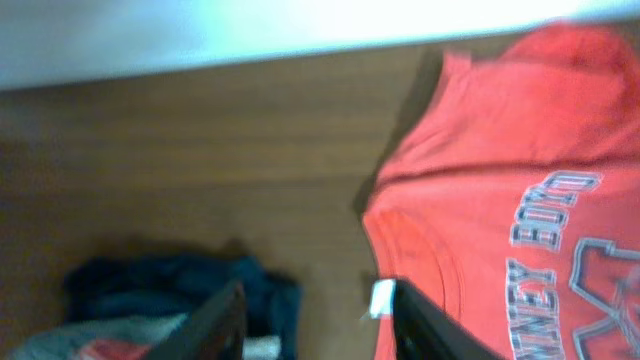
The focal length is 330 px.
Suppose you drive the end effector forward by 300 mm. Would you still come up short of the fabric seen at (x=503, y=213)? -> no
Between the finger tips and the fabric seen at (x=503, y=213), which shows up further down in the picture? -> the finger tips
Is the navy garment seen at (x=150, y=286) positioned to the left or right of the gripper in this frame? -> left
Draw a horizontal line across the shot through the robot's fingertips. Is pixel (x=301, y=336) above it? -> no
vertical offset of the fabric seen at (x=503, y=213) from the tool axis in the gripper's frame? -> 105 mm down
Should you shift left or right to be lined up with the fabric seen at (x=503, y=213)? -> right
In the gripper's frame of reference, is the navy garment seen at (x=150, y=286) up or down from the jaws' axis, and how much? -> 172 mm down
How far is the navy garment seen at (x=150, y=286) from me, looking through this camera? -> about 333 mm
